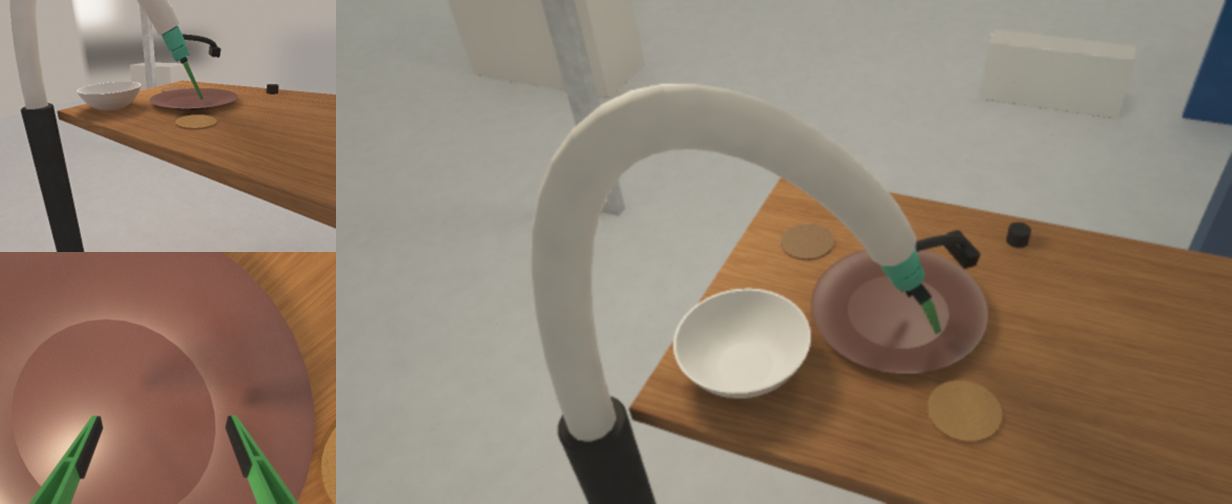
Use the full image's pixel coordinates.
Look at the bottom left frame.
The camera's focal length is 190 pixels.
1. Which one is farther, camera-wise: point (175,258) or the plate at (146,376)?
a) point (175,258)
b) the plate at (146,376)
b
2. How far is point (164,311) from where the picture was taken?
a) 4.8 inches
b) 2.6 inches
a
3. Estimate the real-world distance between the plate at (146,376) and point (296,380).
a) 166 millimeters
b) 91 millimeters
b
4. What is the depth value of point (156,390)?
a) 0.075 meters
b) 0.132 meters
b
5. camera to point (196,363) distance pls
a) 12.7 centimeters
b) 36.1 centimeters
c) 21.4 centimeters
a
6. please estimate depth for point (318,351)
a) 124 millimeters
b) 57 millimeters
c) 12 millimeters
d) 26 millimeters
a
